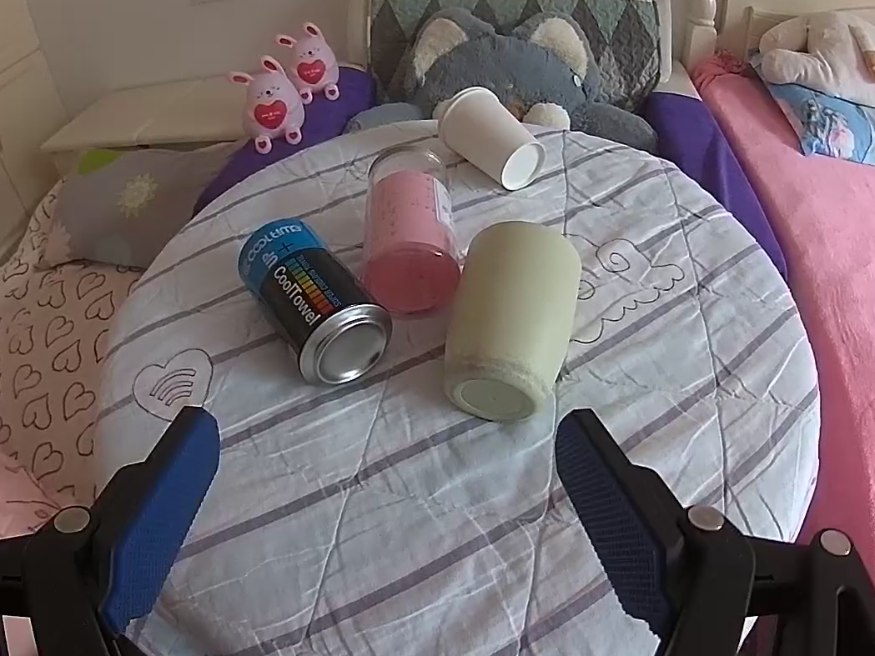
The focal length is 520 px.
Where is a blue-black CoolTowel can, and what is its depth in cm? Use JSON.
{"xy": [312, 303], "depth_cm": 29.6}
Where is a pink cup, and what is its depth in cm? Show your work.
Location: (408, 232)
Edge pixels: (364, 231), (454, 231)
Size in the image = 454 − 364 = 90 px
Physical size ≈ 6.1 cm
Depth = focal length × physical size / size in the image = 520 × 6.1 / 90 = 35.2 cm
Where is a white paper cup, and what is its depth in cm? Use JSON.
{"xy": [491, 137], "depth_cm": 44.3}
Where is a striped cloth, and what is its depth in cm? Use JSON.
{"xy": [479, 503], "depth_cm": 25.4}
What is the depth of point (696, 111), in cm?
84.2
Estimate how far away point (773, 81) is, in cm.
82.3
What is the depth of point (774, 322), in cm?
30.7
